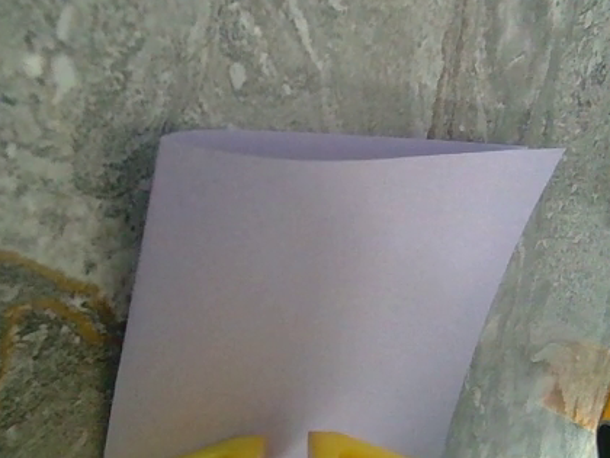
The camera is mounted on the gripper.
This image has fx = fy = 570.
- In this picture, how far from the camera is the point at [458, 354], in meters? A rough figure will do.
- 0.13 meters.
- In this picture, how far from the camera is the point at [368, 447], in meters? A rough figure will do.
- 0.08 meters.
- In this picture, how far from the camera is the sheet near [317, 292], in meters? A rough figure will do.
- 0.09 meters.
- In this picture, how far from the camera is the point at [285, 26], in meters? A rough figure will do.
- 0.07 meters.
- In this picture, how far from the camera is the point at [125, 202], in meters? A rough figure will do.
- 0.06 meters.
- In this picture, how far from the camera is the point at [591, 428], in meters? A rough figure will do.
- 0.28 meters.
